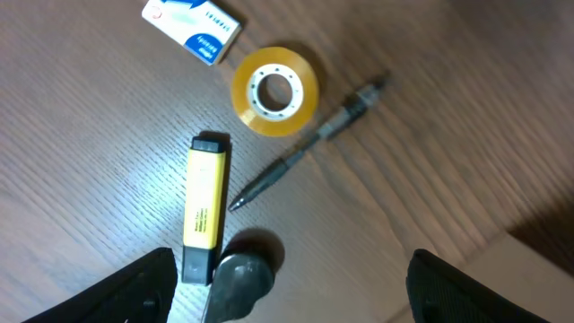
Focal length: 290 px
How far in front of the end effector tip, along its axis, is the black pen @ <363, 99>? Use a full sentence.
The black pen @ <363, 99> lies ahead of the gripper tips, along the gripper axis, by 12.5 centimeters.
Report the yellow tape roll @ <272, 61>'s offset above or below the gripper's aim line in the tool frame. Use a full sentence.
For the arm to point straight at the yellow tape roll @ <272, 61>, its up/down shift in gripper coordinates is 4.9 centimeters up.
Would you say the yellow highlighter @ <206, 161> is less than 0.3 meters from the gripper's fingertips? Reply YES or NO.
YES.
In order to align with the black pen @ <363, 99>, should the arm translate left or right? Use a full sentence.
Relative to the end effector, the black pen @ <363, 99> falls on the right.
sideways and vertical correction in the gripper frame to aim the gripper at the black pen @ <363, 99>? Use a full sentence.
Aligning the claw with the black pen @ <363, 99> in the gripper frame takes 5.1 centimeters right and 2.4 centimeters up.
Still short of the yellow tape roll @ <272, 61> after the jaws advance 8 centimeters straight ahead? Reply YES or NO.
YES.
